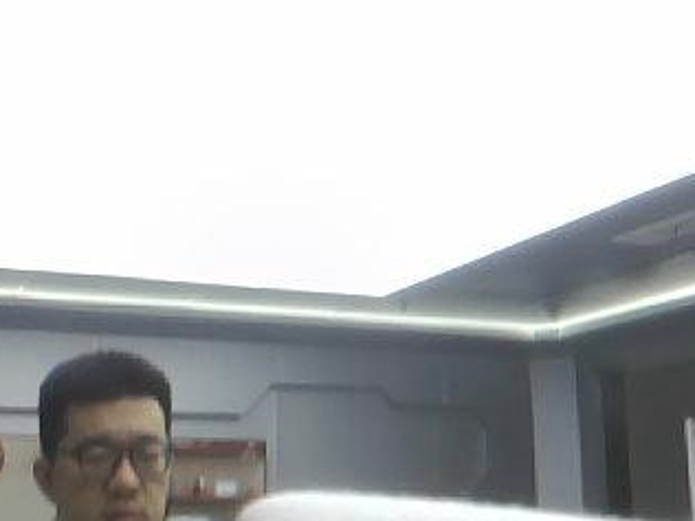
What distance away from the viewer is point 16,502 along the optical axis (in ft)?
8.427

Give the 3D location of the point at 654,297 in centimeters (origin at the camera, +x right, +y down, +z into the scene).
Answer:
(74.3, 9.4, 275.3)

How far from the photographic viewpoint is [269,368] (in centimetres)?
278.9

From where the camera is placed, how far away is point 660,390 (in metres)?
3.595

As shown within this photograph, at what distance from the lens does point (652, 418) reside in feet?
11.786

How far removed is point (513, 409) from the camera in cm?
303.9

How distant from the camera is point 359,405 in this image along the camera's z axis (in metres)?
2.866

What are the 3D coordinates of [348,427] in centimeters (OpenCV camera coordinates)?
(0.3, 43.9, 284.5)

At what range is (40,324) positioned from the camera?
2605 mm

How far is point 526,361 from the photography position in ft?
10.109

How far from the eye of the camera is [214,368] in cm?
273.4
